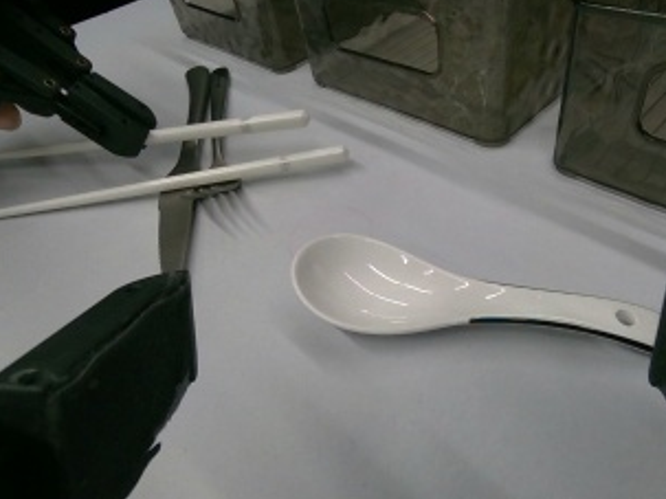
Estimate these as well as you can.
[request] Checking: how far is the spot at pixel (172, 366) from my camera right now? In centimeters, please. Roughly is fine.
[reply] 8
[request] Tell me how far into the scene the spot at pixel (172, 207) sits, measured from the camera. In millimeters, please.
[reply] 252
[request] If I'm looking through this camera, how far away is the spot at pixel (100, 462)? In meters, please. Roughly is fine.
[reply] 0.07
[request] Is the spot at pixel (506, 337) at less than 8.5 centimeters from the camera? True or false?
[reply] false
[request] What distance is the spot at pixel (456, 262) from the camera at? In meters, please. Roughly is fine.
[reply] 0.19
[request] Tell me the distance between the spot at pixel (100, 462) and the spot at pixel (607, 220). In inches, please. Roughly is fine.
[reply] 8
